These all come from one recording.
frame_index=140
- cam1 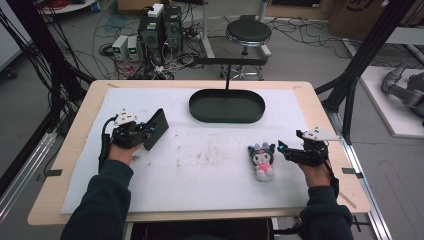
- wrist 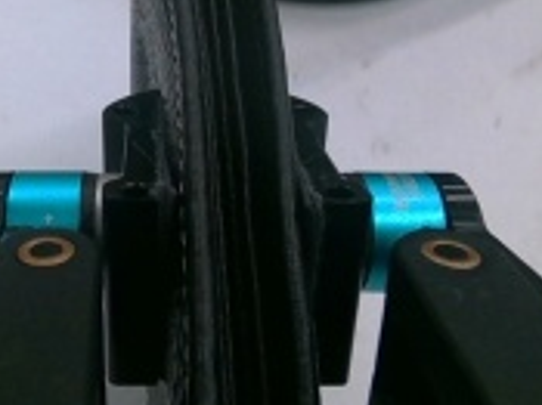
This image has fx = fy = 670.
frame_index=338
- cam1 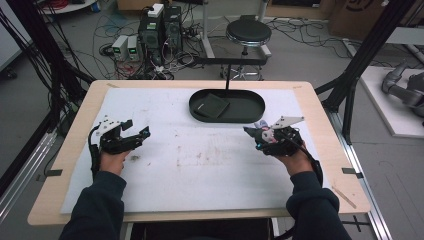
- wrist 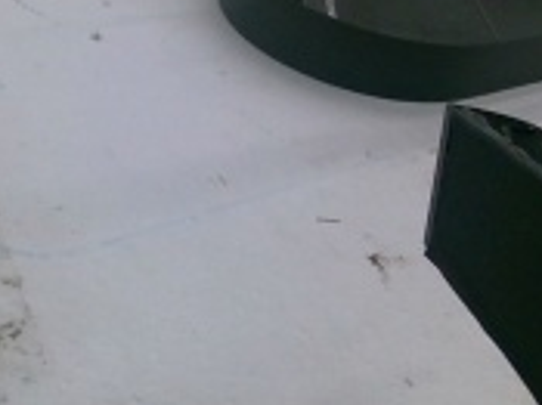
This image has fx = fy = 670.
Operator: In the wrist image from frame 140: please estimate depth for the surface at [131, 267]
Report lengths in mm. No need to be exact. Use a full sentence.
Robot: The distance between the lens and the surface at [131, 267] is 85 mm.
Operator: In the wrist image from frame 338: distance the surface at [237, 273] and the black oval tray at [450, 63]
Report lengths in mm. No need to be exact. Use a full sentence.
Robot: The 3D distance between the surface at [237, 273] and the black oval tray at [450, 63] comes to 150 mm.
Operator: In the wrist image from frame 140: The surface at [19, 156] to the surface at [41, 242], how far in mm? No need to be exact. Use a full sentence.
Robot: The direct distance between the surface at [19, 156] and the surface at [41, 242] works out to 133 mm.
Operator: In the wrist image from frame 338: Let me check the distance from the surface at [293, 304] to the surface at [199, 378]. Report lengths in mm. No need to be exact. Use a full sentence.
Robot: In the real scene, the surface at [293, 304] and the surface at [199, 378] are separated by 40 mm, point to point.
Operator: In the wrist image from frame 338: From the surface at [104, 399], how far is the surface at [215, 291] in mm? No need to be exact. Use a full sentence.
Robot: The real-world distance between the surface at [104, 399] and the surface at [215, 291] is approximately 48 mm.
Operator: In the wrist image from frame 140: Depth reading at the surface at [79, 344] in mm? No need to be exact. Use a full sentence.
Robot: The surface at [79, 344] appears at a camera distance of 61 mm.
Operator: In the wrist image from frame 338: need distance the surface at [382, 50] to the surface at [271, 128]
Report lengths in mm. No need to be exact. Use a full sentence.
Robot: The surface at [382, 50] and the surface at [271, 128] are 61 mm apart.
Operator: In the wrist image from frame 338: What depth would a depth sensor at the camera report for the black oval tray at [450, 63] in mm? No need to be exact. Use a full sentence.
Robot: The camera sees the black oval tray at [450, 63] at a depth of 301 mm.
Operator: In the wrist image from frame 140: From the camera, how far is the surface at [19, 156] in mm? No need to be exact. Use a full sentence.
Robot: The camera sees the surface at [19, 156] at a depth of 197 mm.
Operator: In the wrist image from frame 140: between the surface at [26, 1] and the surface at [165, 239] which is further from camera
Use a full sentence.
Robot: Given the surface at [26, 1] and the surface at [165, 239], the farther one from the lens is the surface at [26, 1].
